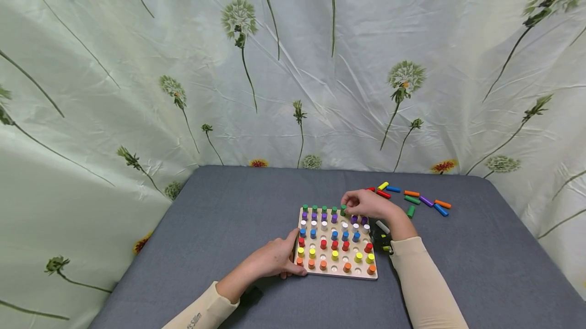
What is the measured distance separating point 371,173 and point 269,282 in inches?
19.19

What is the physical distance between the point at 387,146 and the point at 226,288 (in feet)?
1.910

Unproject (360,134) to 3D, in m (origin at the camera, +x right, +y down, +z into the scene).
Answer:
(0.194, -0.103, 0.649)

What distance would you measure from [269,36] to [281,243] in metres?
0.516

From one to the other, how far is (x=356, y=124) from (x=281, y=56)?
0.285 meters

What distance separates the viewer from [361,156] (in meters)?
0.706

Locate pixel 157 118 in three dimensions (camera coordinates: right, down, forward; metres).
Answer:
(-0.404, -0.151, 0.625)

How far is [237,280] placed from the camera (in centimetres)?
39.7

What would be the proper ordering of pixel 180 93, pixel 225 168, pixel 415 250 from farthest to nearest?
pixel 225 168
pixel 180 93
pixel 415 250

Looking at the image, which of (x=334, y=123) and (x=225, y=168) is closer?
(x=334, y=123)

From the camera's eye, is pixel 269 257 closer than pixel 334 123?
Yes

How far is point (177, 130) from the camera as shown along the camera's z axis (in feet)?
2.303

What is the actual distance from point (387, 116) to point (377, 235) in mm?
347

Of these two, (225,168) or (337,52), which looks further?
(225,168)

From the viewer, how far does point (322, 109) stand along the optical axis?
1.972ft

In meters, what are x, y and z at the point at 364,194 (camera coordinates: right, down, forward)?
(0.168, 0.083, 0.529)

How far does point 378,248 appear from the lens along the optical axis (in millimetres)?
519

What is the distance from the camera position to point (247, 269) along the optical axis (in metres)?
0.410

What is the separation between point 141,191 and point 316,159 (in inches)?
20.17

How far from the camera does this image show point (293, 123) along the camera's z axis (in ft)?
2.083

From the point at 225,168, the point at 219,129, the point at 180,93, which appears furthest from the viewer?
the point at 225,168

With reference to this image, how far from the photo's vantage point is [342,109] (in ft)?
1.965

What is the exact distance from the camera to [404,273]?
16.65 inches
